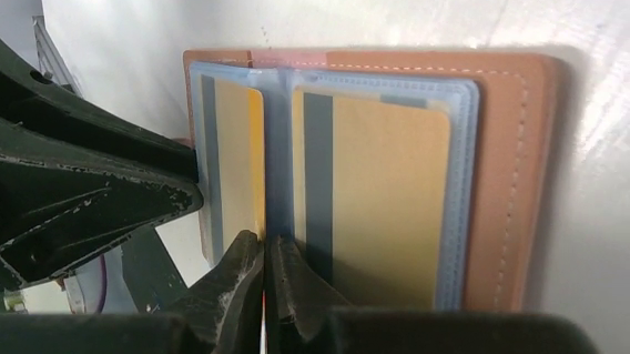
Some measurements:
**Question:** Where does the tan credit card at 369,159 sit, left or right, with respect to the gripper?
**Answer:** Right

